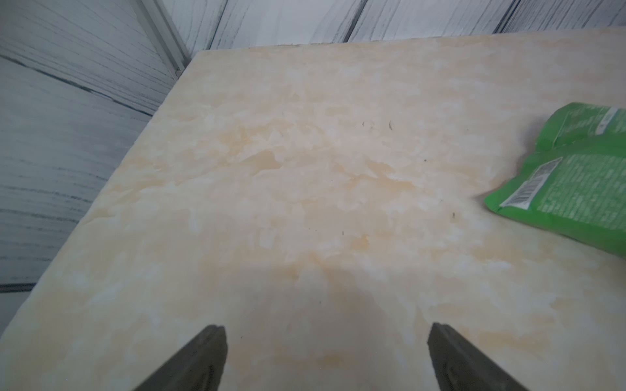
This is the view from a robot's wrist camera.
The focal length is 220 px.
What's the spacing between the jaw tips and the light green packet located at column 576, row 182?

About 178mm

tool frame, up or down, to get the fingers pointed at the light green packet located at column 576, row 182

Up

